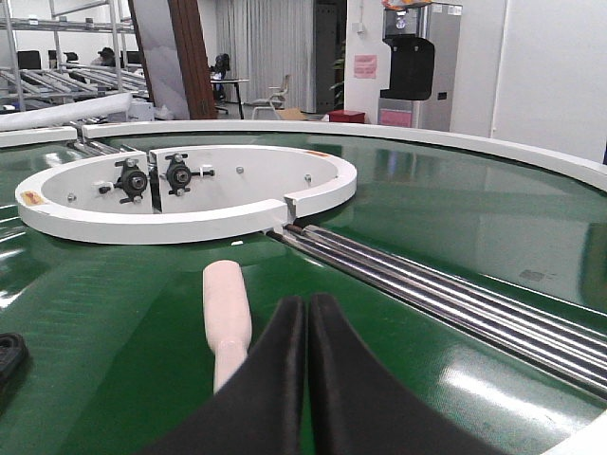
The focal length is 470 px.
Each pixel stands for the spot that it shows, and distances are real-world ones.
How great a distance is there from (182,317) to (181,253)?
0.164 metres

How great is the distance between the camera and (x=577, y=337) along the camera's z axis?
0.452m

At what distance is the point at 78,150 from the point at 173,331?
1.096m

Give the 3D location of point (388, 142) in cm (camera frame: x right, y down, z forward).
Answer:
(27.6, -22.1, 152.3)

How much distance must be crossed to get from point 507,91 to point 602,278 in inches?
135.84

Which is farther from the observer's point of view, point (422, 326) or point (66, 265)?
point (66, 265)

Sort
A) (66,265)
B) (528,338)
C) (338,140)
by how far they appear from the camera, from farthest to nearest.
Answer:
1. (338,140)
2. (66,265)
3. (528,338)

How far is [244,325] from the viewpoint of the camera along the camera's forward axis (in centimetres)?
36.3

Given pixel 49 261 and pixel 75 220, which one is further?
pixel 75 220

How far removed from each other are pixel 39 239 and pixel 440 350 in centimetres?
58.2

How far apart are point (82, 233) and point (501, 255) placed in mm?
583

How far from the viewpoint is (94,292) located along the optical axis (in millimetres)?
536

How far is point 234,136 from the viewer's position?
5.488 ft

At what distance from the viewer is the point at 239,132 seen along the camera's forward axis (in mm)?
1800

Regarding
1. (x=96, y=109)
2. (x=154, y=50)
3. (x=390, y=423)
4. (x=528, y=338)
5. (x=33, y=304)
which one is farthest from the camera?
(x=154, y=50)

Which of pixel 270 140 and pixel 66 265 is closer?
pixel 66 265

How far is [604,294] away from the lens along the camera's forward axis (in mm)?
535

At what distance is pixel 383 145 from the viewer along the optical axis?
4.820 ft

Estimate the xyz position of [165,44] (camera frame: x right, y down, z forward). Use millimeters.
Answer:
(-631, -763, 2154)

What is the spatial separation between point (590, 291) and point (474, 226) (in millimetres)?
230

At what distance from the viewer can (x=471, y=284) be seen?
55.6 cm

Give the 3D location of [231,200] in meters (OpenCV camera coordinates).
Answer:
(-0.189, -0.026, 1.232)

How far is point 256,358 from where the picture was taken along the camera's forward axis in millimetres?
91
